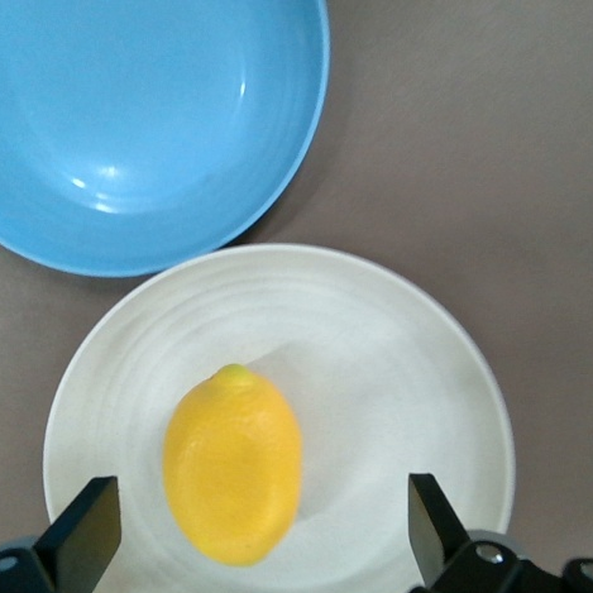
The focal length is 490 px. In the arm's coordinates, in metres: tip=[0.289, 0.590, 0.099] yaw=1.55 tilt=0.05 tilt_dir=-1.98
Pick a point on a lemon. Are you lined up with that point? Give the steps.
Lemon: pixel (233, 441)
Going straight down, the gripper lands at: (274, 437)
Error right in the picture: about -0.016 m
Error up in the picture: about 0.000 m
Picture right, in the arm's axes = (cos(yaw), sin(yaw)) = (cos(1.55), sin(1.55)) = (0.021, 1.000)
Picture up, in the arm's axes = (-sin(yaw), cos(yaw)) = (-1.000, 0.021)
Move = error right * picture right + error up * picture up = -0.016 * (0.021, 1.000) + 0.000 * (-1.000, 0.021) = (0.000, -0.016) m
New position = tip + move = (0.289, 0.590) + (0.000, -0.016) = (0.289, 0.574) m
Distance to move = sqrt(0.000^2 + (-0.016)^2) = 0.016 m
Lined up (within 0.02 m)? 0.016 < 0.02, so yes
